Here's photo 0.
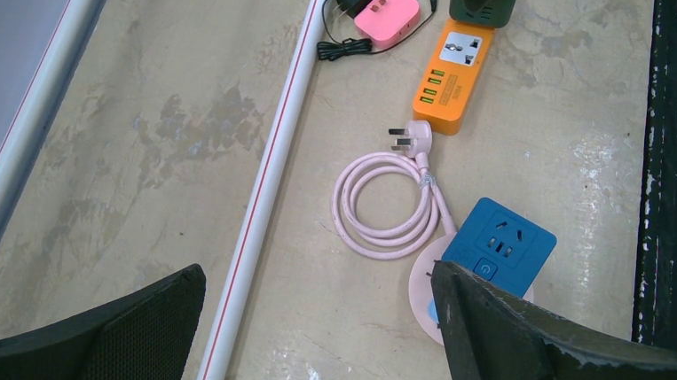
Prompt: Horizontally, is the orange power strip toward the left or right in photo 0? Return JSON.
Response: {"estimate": "right"}

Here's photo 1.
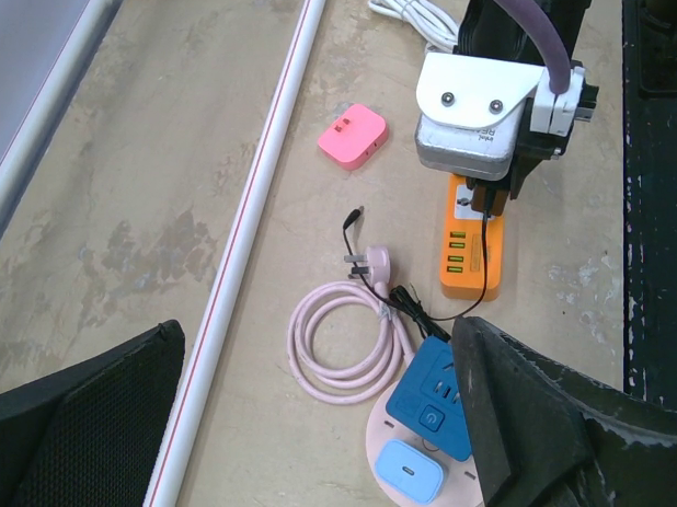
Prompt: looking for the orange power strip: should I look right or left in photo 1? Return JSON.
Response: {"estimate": "right"}

